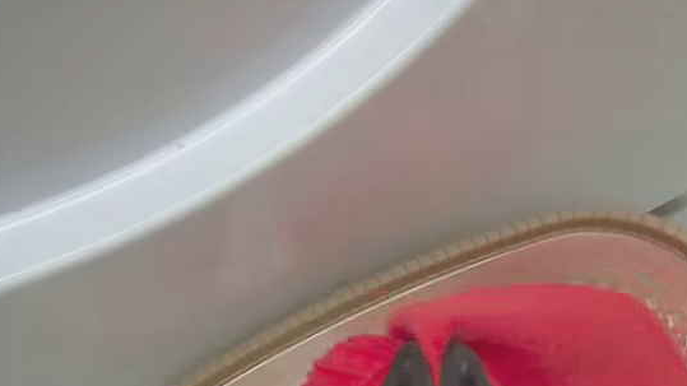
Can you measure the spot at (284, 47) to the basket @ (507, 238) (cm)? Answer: The actual distance between the spot at (284, 47) and the basket @ (507, 238) is close to 12.2 cm.
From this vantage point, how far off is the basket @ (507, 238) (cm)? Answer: The z-distance from the camera to the basket @ (507, 238) is 25.4 cm.
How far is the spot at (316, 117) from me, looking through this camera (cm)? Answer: The estimated depth of the spot at (316, 117) from the camera is 19.6 cm.
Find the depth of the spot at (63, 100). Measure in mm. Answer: From the viewpoint of this photo, the spot at (63, 100) is 177 mm away.
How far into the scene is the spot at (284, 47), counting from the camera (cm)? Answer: The spot at (284, 47) appears at a camera distance of 19.0 cm.
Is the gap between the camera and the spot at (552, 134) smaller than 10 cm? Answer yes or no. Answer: No
